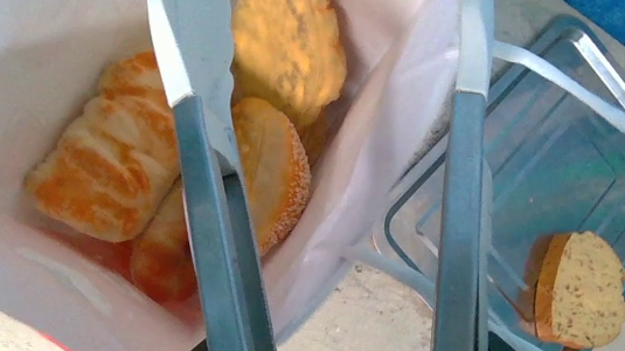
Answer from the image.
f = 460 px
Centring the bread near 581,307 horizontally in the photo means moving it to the left.
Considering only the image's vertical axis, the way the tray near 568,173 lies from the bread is up.
